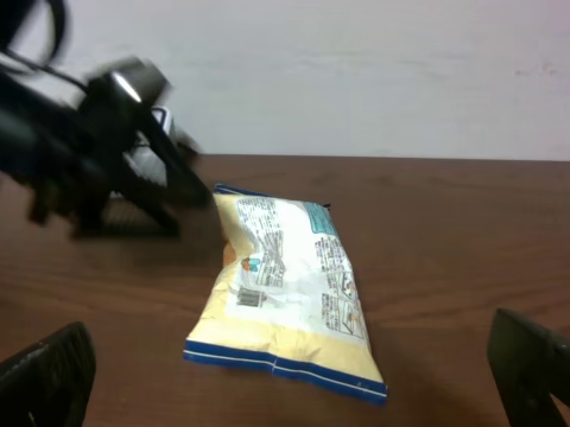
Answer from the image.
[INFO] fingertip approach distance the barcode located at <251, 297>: 14.7 cm
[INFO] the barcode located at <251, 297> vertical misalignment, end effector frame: down: 9.4 cm
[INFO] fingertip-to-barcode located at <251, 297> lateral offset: left: 2.3 cm
